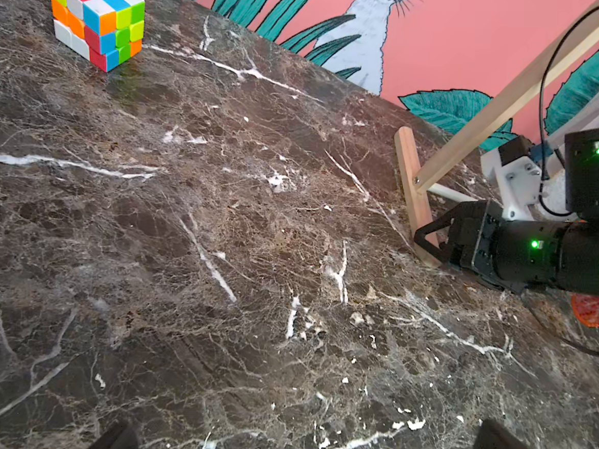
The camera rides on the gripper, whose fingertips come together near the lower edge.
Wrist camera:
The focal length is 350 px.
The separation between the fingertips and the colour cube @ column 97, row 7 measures 0.37 m.
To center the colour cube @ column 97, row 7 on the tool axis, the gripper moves 0.18 m left and 0.12 m up.
